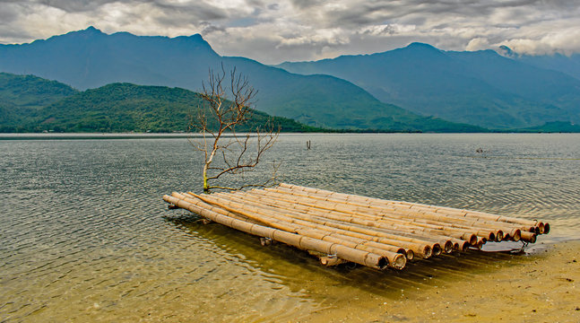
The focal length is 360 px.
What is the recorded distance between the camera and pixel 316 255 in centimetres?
1133

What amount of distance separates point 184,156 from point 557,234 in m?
53.4

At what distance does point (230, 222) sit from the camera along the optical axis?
14.5m

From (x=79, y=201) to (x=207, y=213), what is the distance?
1145cm

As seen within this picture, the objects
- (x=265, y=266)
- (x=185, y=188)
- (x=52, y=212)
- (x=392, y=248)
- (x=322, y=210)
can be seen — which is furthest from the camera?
(x=185, y=188)

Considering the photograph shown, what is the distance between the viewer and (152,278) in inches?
420

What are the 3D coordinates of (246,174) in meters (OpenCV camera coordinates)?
(-4.54, 1.34, 36.97)

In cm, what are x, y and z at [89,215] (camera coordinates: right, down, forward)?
(-1041, 281, 1855)

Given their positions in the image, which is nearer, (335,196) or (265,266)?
(265,266)

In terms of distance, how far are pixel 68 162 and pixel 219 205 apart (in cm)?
4022

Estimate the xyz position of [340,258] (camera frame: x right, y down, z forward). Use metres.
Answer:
(1.43, 2.76, 10.16)

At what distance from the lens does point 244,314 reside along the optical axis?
8.46 metres

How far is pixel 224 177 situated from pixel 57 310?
2514 cm

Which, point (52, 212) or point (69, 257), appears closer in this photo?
point (69, 257)

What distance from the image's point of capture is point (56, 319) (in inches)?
330

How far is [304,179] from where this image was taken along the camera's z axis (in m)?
33.2

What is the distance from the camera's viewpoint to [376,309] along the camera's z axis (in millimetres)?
8219

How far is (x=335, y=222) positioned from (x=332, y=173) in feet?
83.2

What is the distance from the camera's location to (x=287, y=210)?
14883mm

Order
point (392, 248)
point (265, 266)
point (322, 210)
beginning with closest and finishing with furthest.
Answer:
point (392, 248) → point (265, 266) → point (322, 210)

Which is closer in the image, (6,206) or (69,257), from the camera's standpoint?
(69,257)

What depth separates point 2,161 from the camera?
50.1 metres

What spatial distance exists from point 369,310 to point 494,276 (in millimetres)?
4280
